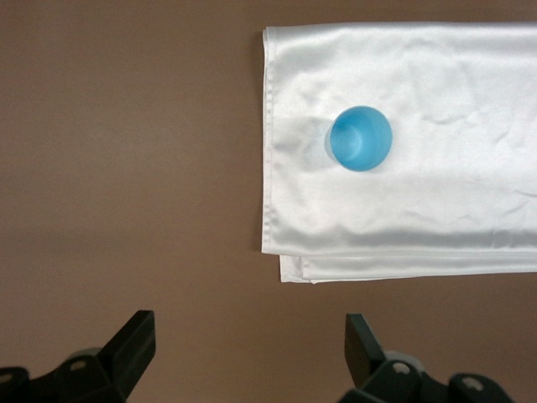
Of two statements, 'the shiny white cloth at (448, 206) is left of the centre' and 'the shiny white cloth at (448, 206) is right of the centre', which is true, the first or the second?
the second
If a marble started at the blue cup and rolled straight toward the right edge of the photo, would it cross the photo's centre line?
no
